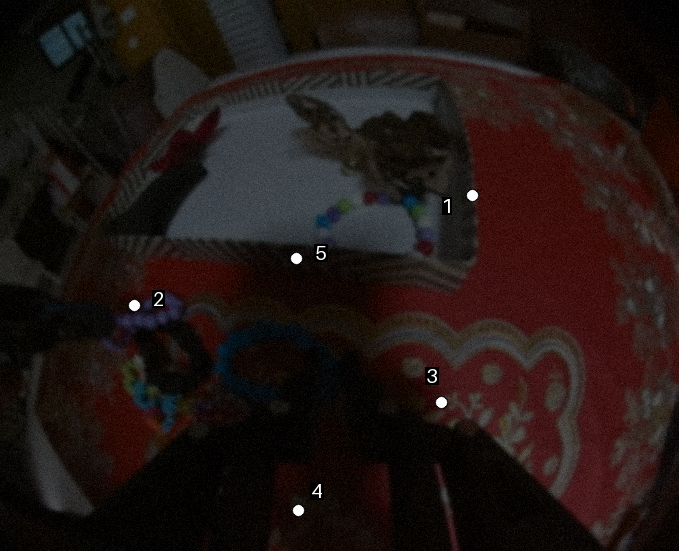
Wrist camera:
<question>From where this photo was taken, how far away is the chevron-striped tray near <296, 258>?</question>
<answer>It's roughly 133 millimeters from the lens.</answer>
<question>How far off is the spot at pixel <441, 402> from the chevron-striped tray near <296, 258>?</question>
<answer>Straight line: 105 millimeters.</answer>
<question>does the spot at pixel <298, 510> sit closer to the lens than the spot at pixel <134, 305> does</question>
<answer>yep</answer>
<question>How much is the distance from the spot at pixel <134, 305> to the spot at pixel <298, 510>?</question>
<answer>Roughly 201 millimeters in a straight line.</answer>
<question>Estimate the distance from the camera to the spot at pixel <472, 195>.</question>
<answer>Approximately 112 millimeters.</answer>
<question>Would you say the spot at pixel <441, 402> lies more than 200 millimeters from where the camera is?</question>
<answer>nope</answer>
